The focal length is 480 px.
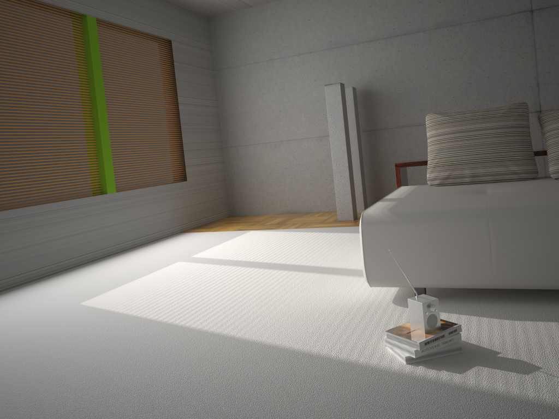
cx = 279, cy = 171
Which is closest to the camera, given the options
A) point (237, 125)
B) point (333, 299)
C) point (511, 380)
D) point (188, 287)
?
point (511, 380)

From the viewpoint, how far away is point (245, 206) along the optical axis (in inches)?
297

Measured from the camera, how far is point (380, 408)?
5.43ft

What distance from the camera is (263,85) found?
7.26 metres

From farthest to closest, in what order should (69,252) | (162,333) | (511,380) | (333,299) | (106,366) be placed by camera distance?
(69,252) → (333,299) → (162,333) → (106,366) → (511,380)

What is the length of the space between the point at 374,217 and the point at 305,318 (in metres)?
0.68

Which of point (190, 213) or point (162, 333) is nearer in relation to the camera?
point (162, 333)

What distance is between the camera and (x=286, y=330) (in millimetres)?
2468

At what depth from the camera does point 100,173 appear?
5254 millimetres

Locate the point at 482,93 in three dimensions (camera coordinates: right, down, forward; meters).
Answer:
(2.57, -0.98, 6.10)

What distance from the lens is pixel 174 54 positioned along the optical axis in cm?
662

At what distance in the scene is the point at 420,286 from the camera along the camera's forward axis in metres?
2.67

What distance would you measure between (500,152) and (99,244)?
12.9 feet

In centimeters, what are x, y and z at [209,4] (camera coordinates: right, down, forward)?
(-100, -239, 691)

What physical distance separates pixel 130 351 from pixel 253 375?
0.75 metres

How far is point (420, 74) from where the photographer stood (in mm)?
6378

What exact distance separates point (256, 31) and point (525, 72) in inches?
147

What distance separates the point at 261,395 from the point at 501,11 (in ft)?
18.8

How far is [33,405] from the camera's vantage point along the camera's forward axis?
194 cm

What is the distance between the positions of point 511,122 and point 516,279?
169cm

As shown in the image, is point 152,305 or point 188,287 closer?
point 152,305

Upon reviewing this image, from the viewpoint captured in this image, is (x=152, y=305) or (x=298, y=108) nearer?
(x=152, y=305)

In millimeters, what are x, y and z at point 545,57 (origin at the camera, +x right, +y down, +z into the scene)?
(3202, -1365, 5807)
